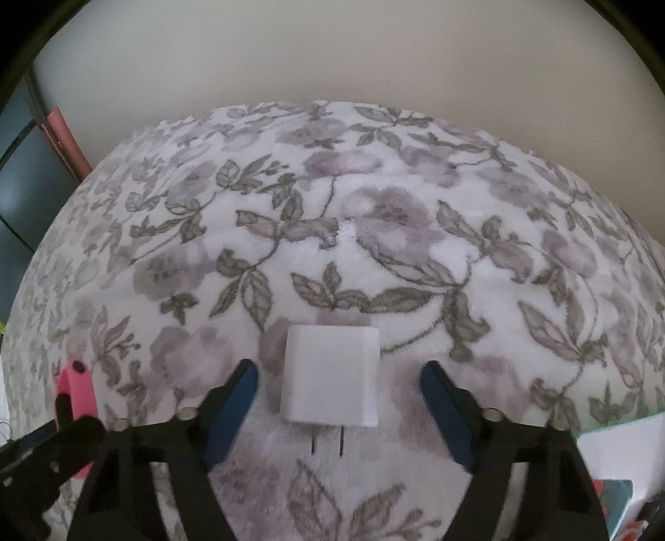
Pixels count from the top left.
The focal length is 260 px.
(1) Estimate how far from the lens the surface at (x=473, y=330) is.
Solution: 4.9 inches.
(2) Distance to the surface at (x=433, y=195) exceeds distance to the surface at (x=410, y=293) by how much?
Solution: 1.3 inches.
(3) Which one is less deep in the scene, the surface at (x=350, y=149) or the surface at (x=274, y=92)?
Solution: The surface at (x=350, y=149).
